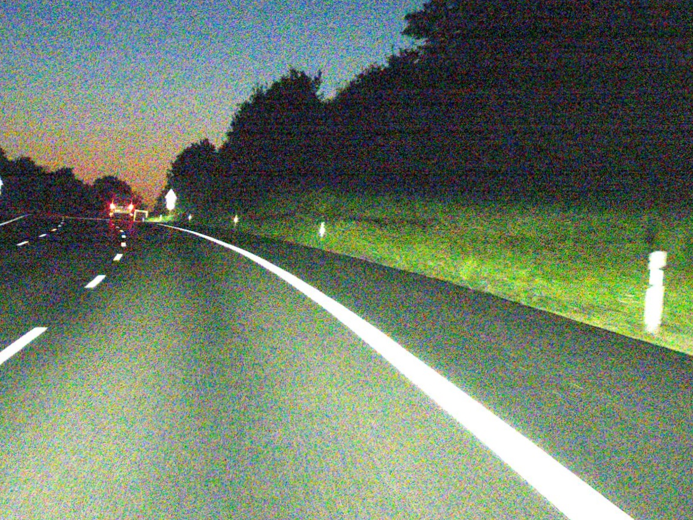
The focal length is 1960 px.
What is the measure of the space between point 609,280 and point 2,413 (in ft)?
54.7

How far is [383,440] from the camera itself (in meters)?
12.7

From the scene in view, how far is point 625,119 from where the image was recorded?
1815 inches

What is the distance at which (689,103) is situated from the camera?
1495 inches

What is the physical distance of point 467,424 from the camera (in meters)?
13.7

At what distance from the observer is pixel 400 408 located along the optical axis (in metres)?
14.8

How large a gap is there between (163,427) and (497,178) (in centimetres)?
4532

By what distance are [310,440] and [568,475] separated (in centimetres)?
212

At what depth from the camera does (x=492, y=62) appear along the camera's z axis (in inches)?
2944

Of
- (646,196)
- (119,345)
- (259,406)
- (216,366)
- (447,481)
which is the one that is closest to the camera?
(447,481)

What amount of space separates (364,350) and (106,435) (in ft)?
25.0

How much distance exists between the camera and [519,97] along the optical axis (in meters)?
60.8

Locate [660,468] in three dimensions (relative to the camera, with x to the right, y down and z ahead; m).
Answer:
(1.82, 1.20, 11.49)

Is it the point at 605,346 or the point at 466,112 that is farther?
the point at 466,112

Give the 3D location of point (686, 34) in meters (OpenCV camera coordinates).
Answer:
(7.25, -4.79, 42.05)

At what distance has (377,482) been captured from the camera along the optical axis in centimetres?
1089

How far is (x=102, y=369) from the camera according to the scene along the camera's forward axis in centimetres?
1796

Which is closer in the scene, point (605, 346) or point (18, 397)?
point (18, 397)

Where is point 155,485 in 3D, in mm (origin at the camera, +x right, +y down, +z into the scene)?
(-1034, 1212, 10570)

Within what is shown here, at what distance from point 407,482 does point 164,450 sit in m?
1.95

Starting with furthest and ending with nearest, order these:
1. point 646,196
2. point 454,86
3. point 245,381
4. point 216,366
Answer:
point 454,86, point 646,196, point 216,366, point 245,381

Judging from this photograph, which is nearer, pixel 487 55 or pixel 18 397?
pixel 18 397

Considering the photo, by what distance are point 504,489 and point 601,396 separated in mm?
5298
